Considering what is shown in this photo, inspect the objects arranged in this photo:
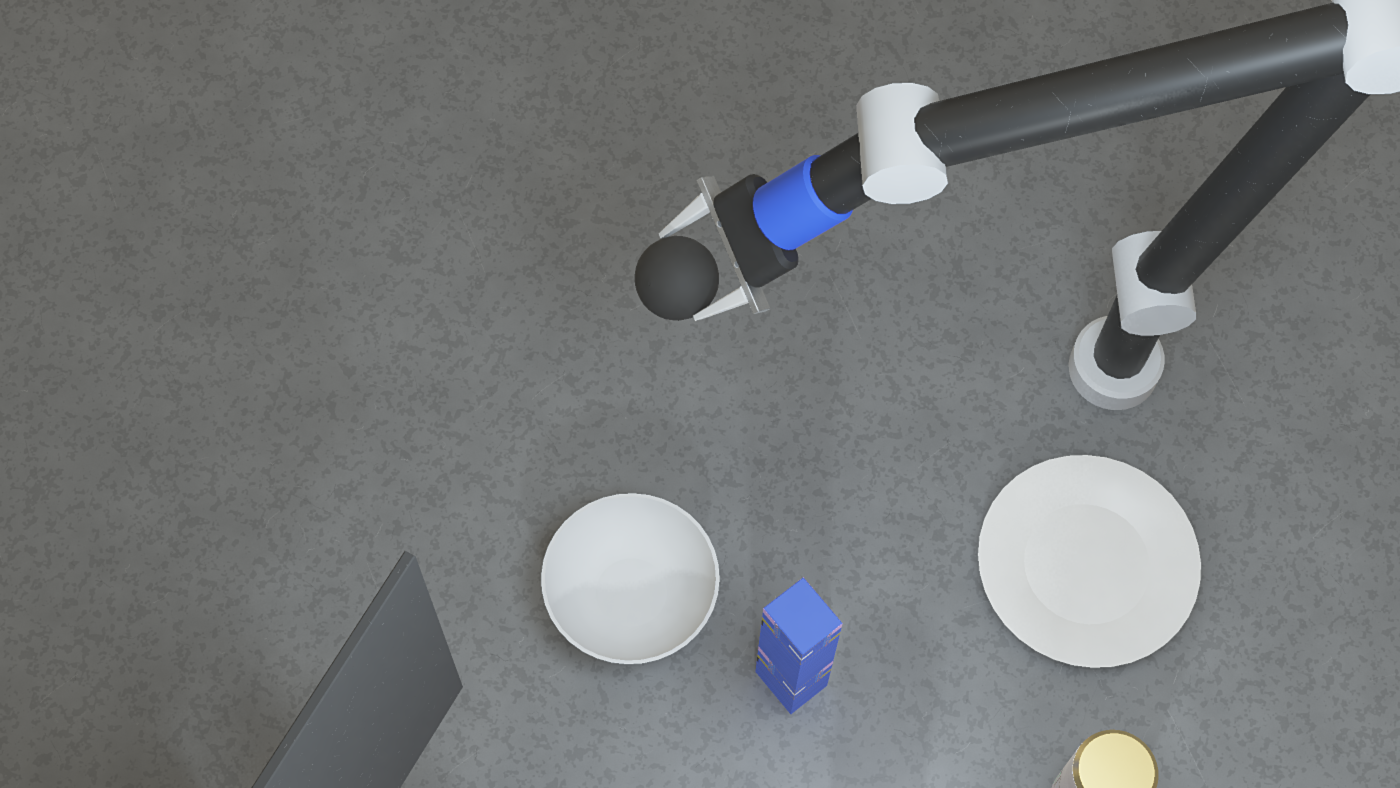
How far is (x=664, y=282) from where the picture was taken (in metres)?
1.685

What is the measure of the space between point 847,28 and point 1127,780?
77.5cm

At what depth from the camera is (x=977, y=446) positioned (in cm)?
190.5

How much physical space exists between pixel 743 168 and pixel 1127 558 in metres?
0.497

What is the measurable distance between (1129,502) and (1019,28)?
483 millimetres

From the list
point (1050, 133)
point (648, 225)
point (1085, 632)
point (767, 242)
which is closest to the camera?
point (1050, 133)

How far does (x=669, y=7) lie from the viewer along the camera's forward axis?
6.794 ft

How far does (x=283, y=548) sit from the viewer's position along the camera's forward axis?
186.4cm

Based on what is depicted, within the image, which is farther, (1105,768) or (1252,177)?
(1105,768)

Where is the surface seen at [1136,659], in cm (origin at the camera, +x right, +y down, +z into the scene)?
(36.3, 22.1, 181.7)

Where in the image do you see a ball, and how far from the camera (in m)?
[676, 278], 1.683 m

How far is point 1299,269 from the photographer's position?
1.972 m

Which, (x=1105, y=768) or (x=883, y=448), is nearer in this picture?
(x=1105, y=768)

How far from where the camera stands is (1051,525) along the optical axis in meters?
1.874

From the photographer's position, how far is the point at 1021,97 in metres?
1.501

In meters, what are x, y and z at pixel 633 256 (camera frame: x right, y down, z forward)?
(-0.060, -0.124, 1.972)

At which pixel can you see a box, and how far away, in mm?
(797, 645), 1643 mm

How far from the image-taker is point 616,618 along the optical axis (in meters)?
1.839

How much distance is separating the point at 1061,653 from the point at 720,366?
0.388 metres
